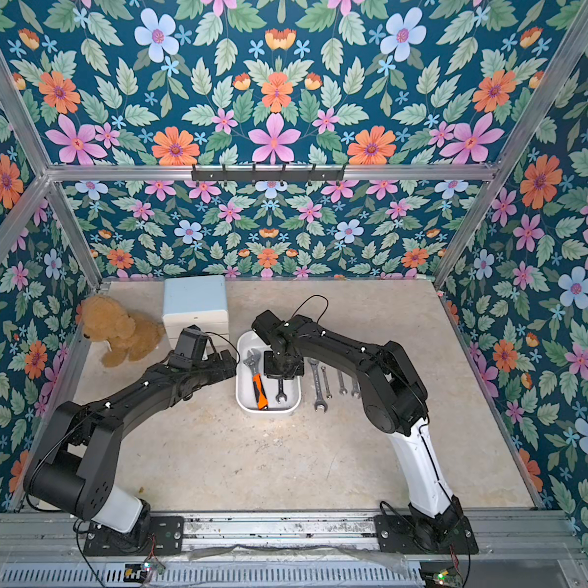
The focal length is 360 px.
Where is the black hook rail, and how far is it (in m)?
(225, 176), 0.937 m
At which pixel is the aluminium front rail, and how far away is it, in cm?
(4, 549), 74.0 cm
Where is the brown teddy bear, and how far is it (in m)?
(127, 334), 0.921 m
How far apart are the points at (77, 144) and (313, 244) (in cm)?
72.4
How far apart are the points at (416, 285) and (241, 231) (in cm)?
62.2
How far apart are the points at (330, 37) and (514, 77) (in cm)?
42.8
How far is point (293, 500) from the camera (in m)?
0.799
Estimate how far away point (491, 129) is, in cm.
88.0
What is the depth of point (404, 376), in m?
0.589
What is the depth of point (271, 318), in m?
0.847
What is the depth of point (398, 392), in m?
0.577
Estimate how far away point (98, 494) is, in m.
0.460
